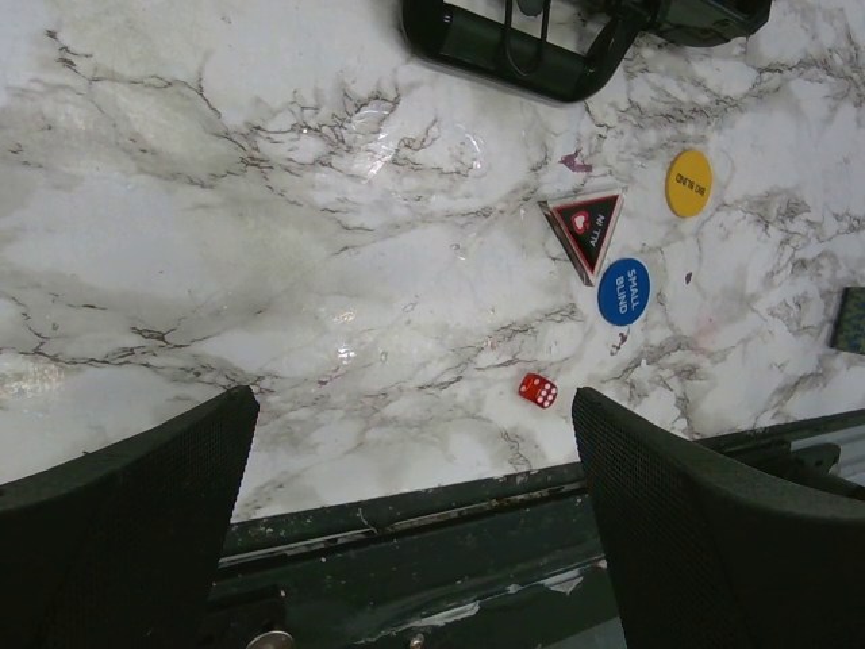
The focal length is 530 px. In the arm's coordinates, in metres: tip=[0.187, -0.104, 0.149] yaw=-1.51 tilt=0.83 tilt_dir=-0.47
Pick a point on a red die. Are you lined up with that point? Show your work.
Red die: pixel (535, 388)
Spot straight below the gripper: (289, 324)
Offset right in the picture ≈ 0.152 m
Offset up in the picture ≈ -0.053 m
Picture right, in the arm's axes = (cos(yaw), sin(yaw)) = (cos(-1.51), sin(-1.51)) = (0.061, -0.998)
Picture up, in the arm's axes = (-sin(yaw), cos(yaw)) = (0.998, 0.061)
Move = offset right · picture right + offset up · picture up = 0.152 · (0.061, -0.998) + (-0.053) · (0.998, 0.061) = (-0.044, -0.155) m
Target = tip + move = (0.187, -0.104) + (-0.044, -0.155) = (0.143, -0.259) m
Length of the move = √((-0.044)² + (-0.155)²) = 0.161 m
Lined up (within 0.02 m)? 0.161 ≥ 0.02, so no
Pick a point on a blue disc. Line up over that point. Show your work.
Blue disc: pixel (626, 284)
Spot straight below the gripper: (289, 324)
Offset right in the picture ≈ 0.237 m
Offset up in the picture ≈ 0.009 m
Picture right, in the arm's axes = (cos(yaw), sin(yaw)) = (cos(-1.51), sin(-1.51)) = (0.061, -0.998)
Picture up, in the arm's axes = (-sin(yaw), cos(yaw)) = (0.998, 0.061)
Move = offset right · picture right + offset up · picture up = 0.237 · (0.061, -0.998) + 0.009 · (0.998, 0.061) = (0.023, -0.236) m
Target = tip + move = (0.187, -0.104) + (0.023, -0.236) = (0.210, -0.340) m
Length of the move = √(0.023² + (-0.236)²) = 0.237 m
Lined up to begin with (within 0.02 m)? 0.237 ≥ 0.02, so no
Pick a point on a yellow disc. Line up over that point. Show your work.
Yellow disc: pixel (689, 176)
Spot straight below the gripper: (289, 324)
Offset right in the picture ≈ 0.294 m
Offset up in the picture ≈ 0.086 m
Picture right, in the arm's axes = (cos(yaw), sin(yaw)) = (cos(-1.51), sin(-1.51)) = (0.061, -0.998)
Picture up, in the arm's axes = (-sin(yaw), cos(yaw)) = (0.998, 0.061)
Move = offset right · picture right + offset up · picture up = 0.294 · (0.061, -0.998) + 0.086 · (0.998, 0.061) = (0.104, -0.288) m
Target = tip + move = (0.187, -0.104) + (0.104, -0.288) = (0.291, -0.392) m
Length of the move = √(0.104² + (-0.288)²) = 0.306 m
Lined up to begin with (within 0.02 m)? 0.306 ≥ 0.02, so no
